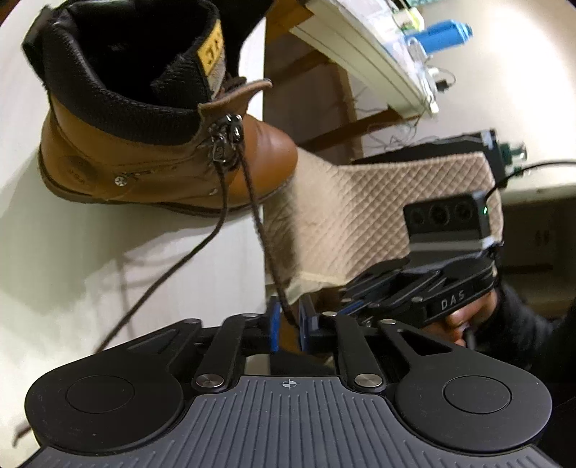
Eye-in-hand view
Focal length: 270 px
what is distance between the point at (313,323) and the point at (152,282)
(A) 32.7cm
(B) 17.6cm
(B) 17.6cm
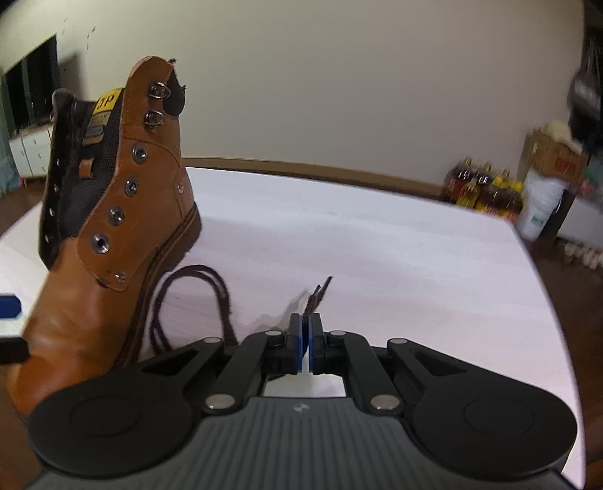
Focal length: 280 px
what is distance between the point at (342,226) and the point at (451,166)
(A) 960.8cm
(B) 538.0cm
(C) 168.7cm
(D) 301.3cm
(C) 168.7cm
